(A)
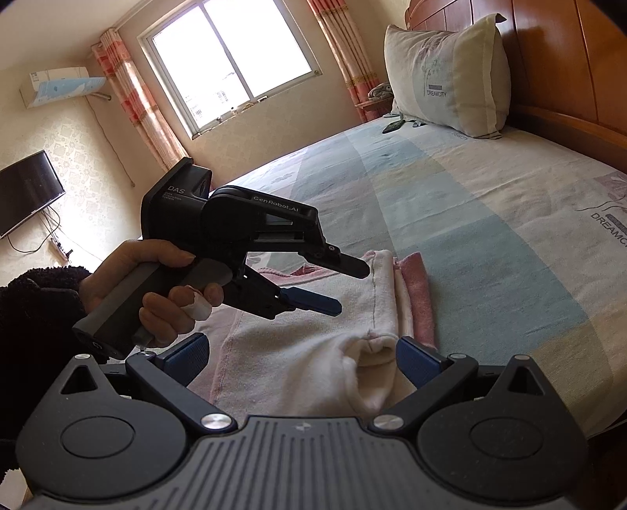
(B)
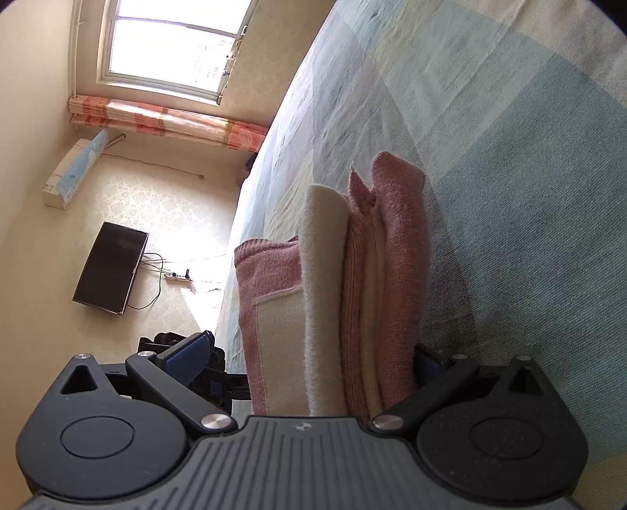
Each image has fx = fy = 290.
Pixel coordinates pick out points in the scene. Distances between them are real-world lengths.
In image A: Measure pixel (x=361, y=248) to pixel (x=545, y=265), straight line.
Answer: Close to 28.5cm.
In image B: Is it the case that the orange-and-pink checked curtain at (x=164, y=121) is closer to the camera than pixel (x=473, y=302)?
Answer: No
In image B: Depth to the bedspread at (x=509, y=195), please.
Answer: Looks like 15.9cm.
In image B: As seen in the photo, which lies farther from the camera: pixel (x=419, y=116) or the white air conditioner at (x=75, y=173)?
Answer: The white air conditioner at (x=75, y=173), I'd say.
